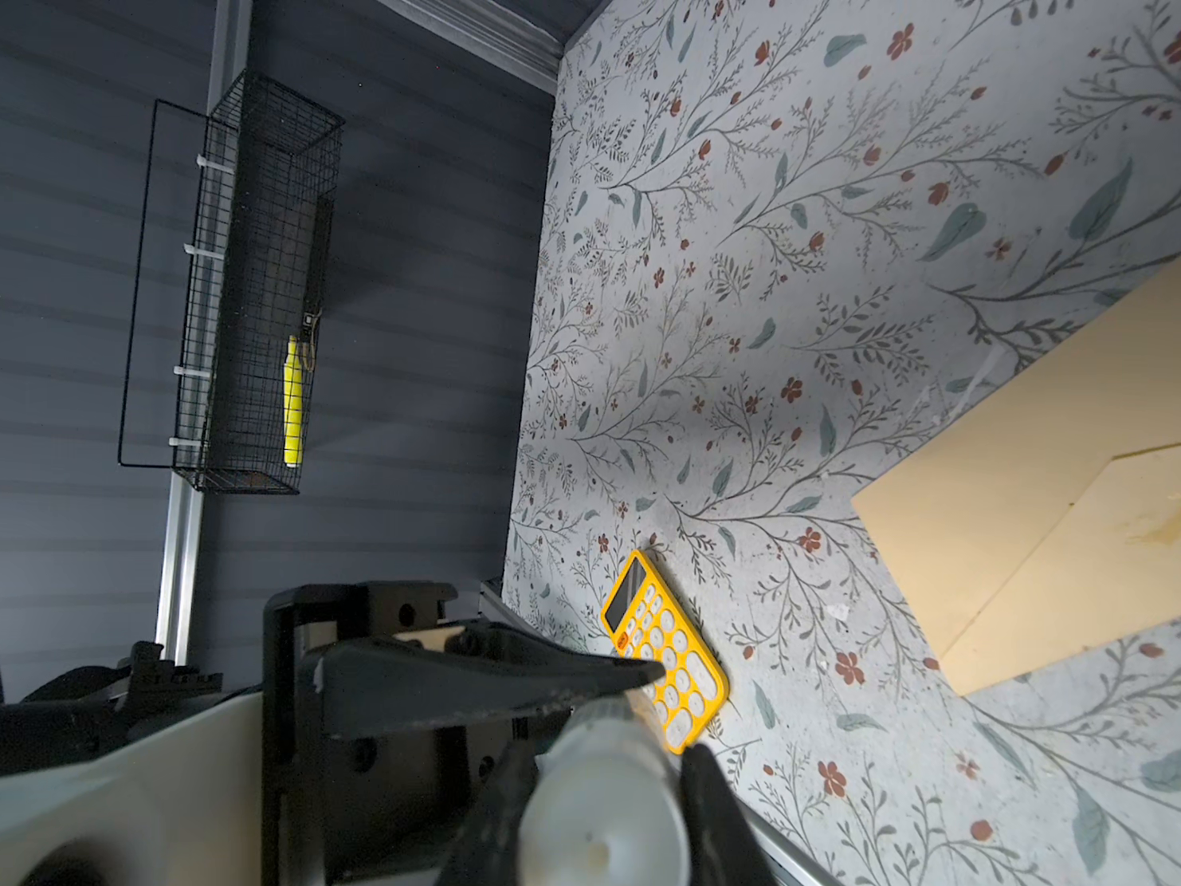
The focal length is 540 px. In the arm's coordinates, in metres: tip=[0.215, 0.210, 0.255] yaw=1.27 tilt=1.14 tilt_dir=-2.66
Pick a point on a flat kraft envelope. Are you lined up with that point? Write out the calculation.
Flat kraft envelope: pixel (1114, 397)
Spot straight below the gripper: (1091, 669)
Error right in the picture: about 0.027 m
Error up in the picture: about 0.104 m
Picture right, in the arm's axes = (cos(yaw), sin(yaw)) = (cos(1.27), sin(1.27)) = (0.296, 0.955)
Picture up, in the arm's axes = (-sin(yaw), cos(yaw)) = (-0.955, 0.296)
Move = error right * picture right + error up * picture up = 0.027 * (0.296, 0.955) + 0.104 * (-0.955, 0.296) = (-0.091, 0.057) m
New position = tip + move = (0.215, 0.210) + (-0.091, 0.057) = (0.124, 0.267) m
Length of the move = sqrt((-0.091)^2 + 0.057^2) = 0.107 m
Lined up (within 0.02 m)? 0.107 >= 0.02, so no
